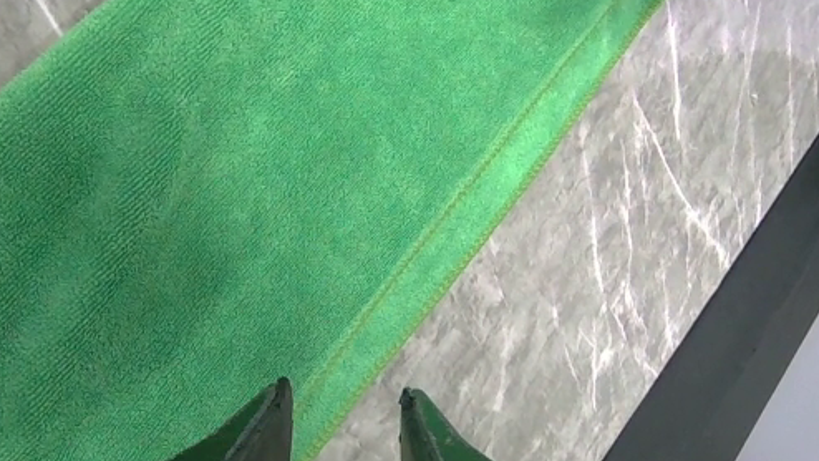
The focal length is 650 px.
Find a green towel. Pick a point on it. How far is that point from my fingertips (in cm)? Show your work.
Where the fingertips would meet: pixel (344, 401), depth ≈ 14.9 cm
Green towel: pixel (227, 194), depth ≈ 20.9 cm
Ahead = object depth - fingertip depth = 20.9 - 14.9 = 6.0 cm
Right of the fingertips ≈ -4.0 cm
Down from the fingertips ≈ -5.9 cm
Distance = √(ahead² + right² + down²) = √(6.0² + (-4.0)² + (-5.9)²) = 9.3 cm
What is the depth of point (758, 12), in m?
0.377
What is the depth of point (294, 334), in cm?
23.1
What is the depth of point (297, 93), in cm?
21.8
